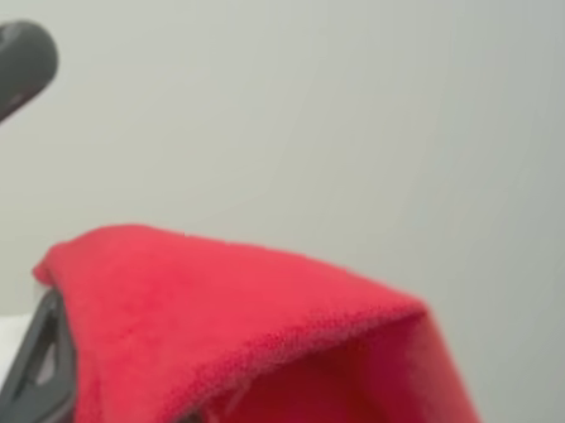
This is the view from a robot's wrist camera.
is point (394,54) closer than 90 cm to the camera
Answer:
Yes.
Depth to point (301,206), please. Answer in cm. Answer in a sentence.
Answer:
The depth is 69 cm.
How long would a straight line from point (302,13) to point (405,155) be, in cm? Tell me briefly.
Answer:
Somewhere around 17 cm.
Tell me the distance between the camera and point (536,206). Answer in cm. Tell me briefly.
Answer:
Looks like 65 cm.
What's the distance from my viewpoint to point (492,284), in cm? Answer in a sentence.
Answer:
Its depth is about 68 cm.
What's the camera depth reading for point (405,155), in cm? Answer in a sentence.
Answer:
Point (405,155) sits about 65 cm away.
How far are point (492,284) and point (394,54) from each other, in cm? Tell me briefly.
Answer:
~25 cm
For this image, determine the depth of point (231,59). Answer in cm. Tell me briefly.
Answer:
Maybe 65 cm.
